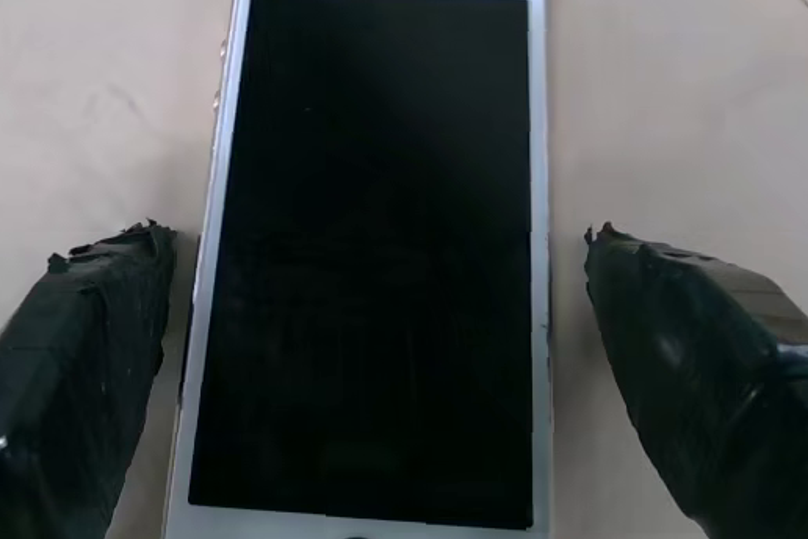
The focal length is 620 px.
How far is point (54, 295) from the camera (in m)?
0.069
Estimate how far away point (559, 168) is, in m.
0.109
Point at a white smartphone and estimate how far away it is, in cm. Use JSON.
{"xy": [365, 425], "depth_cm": 8.9}
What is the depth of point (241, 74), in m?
0.106
